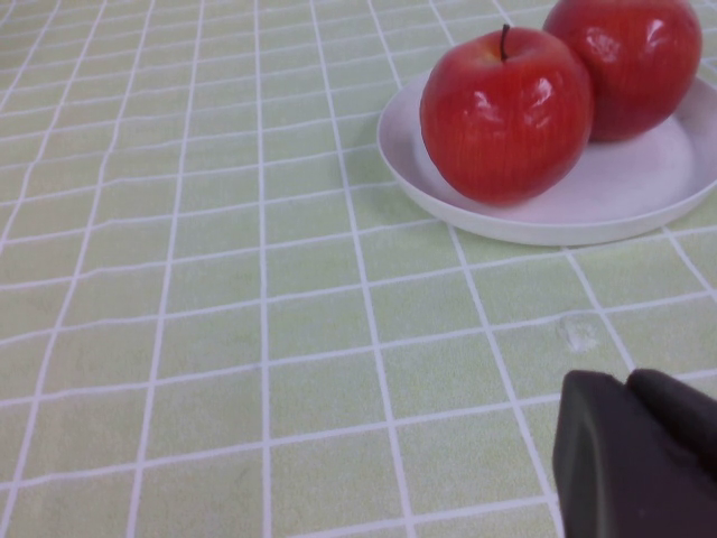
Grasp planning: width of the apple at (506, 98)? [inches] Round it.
About 3 in

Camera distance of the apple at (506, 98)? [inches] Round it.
About 12 in

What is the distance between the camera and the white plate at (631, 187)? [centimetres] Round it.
About 35 cm

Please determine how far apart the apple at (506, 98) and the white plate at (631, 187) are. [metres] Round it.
About 0.10 m

